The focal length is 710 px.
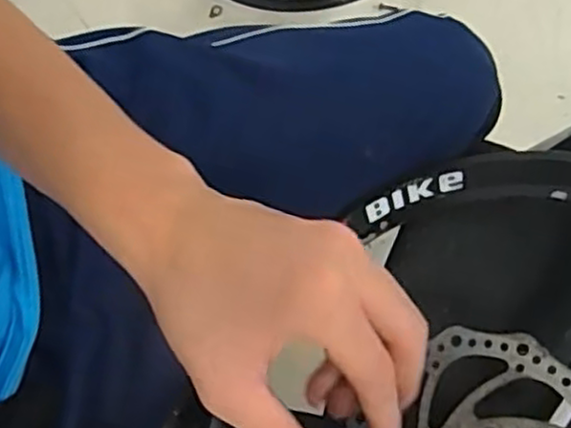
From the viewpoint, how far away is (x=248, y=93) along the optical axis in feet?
1.515

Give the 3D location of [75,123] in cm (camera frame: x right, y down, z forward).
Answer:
(-9.1, -4.0, 30.5)

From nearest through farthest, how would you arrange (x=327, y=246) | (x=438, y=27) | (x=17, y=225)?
(x=327, y=246) → (x=17, y=225) → (x=438, y=27)

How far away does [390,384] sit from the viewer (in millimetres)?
286

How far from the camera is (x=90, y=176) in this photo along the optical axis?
0.301m

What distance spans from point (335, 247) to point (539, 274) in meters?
0.275

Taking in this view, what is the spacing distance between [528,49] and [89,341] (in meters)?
0.811

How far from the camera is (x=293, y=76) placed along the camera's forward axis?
0.466 m

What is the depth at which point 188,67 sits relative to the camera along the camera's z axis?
0.468 metres

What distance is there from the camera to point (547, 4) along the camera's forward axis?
1.040 meters

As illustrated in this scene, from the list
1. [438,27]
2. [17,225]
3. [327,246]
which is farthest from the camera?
[438,27]

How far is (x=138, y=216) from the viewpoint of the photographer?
0.295 metres

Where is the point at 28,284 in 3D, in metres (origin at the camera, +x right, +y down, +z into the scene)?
(-0.160, 0.042, 0.450)

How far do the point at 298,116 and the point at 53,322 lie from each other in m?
0.207

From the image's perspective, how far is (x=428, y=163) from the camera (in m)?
0.495

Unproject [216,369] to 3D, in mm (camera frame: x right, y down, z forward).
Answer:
(-27, 61, 290)

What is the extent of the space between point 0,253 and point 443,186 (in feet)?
0.966

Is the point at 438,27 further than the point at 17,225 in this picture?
Yes

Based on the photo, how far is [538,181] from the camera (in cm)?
47.0

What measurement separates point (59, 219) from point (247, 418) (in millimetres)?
221
